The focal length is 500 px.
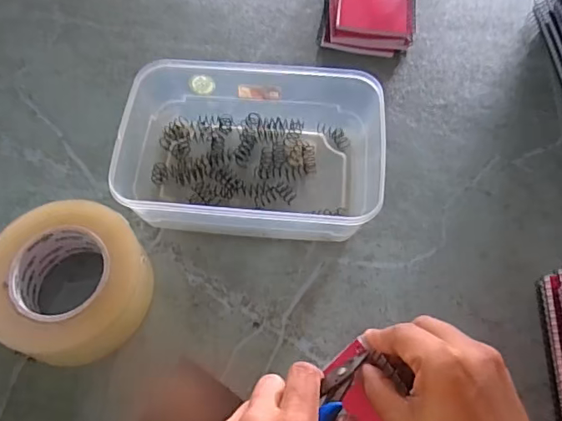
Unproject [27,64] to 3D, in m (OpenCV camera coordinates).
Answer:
(-0.299, -0.171, 0.583)

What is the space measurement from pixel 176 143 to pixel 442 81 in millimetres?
301

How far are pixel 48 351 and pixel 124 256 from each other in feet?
0.304

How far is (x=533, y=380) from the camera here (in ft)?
1.359

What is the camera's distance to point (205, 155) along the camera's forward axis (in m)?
0.504

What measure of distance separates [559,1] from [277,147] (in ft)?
1.191

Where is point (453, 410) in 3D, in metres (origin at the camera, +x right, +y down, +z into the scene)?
(0.080, 0.093, 0.232)

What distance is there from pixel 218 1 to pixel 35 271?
40.3 cm

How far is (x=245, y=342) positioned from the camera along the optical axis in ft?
1.393

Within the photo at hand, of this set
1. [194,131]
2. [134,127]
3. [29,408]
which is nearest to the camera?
[29,408]

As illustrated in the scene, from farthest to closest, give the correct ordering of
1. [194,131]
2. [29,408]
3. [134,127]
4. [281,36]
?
[281,36] → [194,131] → [134,127] → [29,408]

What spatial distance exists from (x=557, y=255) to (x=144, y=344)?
37.9cm

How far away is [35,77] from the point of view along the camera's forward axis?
0.573 m

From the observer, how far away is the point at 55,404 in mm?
404

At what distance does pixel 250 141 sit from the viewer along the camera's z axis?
512 mm

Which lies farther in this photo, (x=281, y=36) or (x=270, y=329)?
(x=281, y=36)

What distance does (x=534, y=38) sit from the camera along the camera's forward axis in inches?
23.53

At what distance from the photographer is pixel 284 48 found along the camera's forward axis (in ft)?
1.951

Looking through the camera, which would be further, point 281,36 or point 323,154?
point 281,36

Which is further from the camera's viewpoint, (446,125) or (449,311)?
(446,125)

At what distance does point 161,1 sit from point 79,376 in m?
0.468

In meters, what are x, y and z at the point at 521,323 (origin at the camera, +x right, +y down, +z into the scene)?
(0.207, 0.098, 0.435)

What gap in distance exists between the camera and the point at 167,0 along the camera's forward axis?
2.114ft
